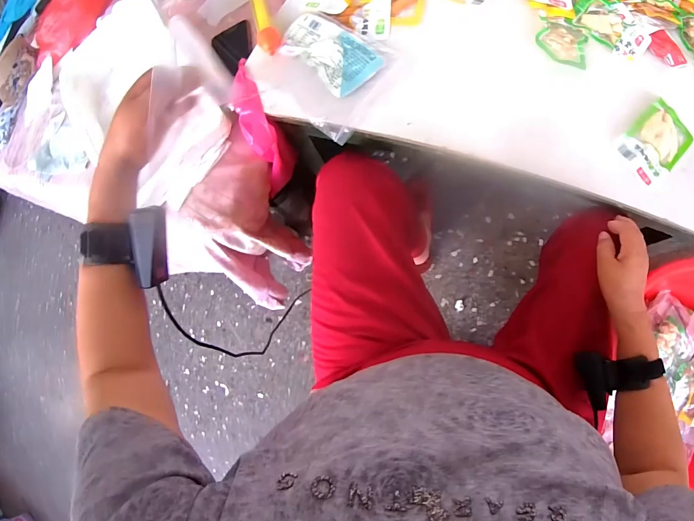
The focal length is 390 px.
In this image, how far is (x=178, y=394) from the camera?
0.957 m

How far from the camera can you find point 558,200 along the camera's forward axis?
0.824 meters

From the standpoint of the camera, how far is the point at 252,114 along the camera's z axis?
489 mm

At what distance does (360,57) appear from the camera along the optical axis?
456 millimetres

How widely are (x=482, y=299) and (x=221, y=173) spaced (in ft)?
2.017

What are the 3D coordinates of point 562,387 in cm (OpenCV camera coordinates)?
(25.0, 15.4, 39.1)

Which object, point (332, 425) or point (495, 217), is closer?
point (332, 425)

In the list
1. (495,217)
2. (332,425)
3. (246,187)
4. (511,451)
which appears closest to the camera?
(511,451)

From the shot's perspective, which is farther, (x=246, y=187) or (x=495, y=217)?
(x=495, y=217)

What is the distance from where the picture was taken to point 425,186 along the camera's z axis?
864 mm

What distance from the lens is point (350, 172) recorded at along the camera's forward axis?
484mm

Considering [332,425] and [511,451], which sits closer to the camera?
[511,451]

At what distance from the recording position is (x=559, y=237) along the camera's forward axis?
462 millimetres

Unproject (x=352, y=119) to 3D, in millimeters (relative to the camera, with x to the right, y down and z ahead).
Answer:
(1, -170, 452)

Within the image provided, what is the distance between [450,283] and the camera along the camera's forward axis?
0.859 meters

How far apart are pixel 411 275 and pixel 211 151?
338 mm

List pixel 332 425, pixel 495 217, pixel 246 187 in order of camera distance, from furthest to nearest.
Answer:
pixel 495 217 → pixel 246 187 → pixel 332 425

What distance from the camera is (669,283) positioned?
2.297 feet

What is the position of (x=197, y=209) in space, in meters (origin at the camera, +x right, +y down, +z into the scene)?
(-0.222, -0.073, 0.534)

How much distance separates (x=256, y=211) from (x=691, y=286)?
1038 millimetres

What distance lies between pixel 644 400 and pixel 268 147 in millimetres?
554

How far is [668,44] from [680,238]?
0.332 metres

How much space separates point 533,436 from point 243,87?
533 millimetres
